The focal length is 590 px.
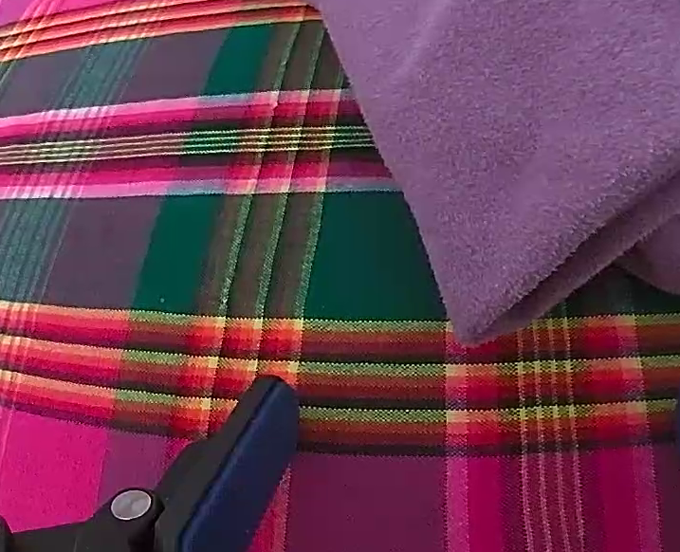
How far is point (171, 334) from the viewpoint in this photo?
5.60 inches

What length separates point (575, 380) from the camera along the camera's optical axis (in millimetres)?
117

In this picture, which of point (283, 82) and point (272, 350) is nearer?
point (272, 350)

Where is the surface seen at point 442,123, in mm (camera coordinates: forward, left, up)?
(111, -20, 30)

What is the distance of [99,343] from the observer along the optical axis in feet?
0.476

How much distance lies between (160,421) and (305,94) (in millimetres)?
104

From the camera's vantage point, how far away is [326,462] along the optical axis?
0.394ft

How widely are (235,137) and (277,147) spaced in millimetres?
15

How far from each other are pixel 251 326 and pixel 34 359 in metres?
0.067

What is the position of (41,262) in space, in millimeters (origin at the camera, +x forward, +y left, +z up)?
(163, 93, 2)

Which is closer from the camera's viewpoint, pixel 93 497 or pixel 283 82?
pixel 93 497

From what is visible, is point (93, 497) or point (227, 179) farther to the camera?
point (227, 179)

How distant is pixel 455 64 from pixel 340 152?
0.058 metres

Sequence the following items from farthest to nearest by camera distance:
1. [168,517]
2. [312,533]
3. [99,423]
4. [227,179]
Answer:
[227,179], [99,423], [312,533], [168,517]

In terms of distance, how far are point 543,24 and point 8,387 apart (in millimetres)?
160

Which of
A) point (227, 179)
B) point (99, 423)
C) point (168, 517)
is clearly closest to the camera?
point (168, 517)

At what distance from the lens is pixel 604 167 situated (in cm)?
8.5

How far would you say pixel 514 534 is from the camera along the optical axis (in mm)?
105

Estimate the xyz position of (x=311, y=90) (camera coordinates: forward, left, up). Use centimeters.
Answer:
(17.5, 1.0, 5.6)

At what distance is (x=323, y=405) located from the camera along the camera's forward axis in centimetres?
12.6

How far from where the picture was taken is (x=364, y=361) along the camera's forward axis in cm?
12.9

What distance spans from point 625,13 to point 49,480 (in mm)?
163

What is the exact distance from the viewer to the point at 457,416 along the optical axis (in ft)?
0.390
